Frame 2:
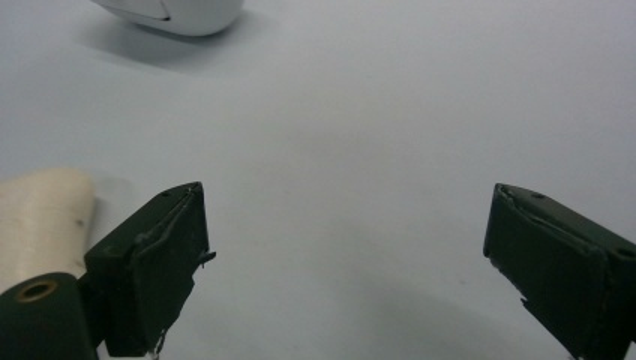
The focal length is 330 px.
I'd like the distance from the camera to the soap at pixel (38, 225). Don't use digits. thirteen centimetres
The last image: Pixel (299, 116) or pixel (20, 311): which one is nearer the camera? pixel (20, 311)
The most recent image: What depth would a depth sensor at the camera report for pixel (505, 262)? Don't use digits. eight centimetres
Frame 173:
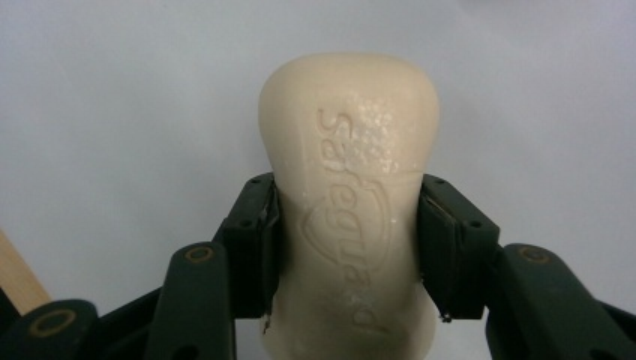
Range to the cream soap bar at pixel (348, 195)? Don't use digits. seven centimetres
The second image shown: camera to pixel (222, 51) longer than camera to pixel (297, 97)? yes
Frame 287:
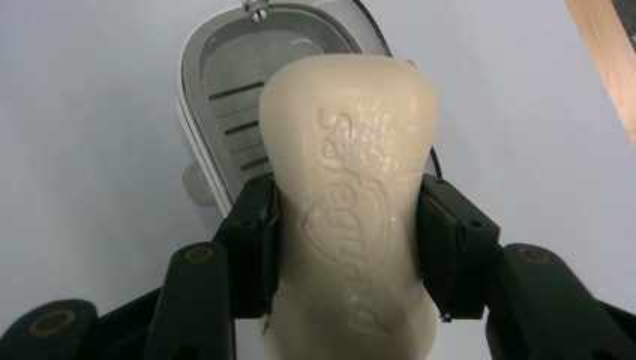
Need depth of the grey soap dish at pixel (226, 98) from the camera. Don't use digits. thirteen centimetres
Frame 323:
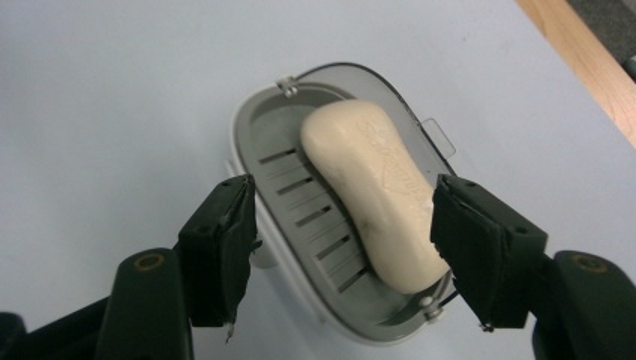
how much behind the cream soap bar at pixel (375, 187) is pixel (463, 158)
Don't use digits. seven centimetres
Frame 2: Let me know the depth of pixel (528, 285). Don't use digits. eight centimetres
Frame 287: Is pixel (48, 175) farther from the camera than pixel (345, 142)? yes
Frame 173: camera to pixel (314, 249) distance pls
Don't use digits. eight centimetres
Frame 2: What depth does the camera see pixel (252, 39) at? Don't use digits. twenty-six centimetres
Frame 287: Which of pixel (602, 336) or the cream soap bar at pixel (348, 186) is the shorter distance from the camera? pixel (602, 336)
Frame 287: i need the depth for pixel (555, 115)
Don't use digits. twenty-one centimetres
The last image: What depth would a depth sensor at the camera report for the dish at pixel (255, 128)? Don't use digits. fifteen centimetres
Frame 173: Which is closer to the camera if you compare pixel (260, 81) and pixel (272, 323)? pixel (272, 323)
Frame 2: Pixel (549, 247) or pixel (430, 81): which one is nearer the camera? pixel (549, 247)
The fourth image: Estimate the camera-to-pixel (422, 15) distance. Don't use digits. twenty-three centimetres
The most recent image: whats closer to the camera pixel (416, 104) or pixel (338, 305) pixel (338, 305)
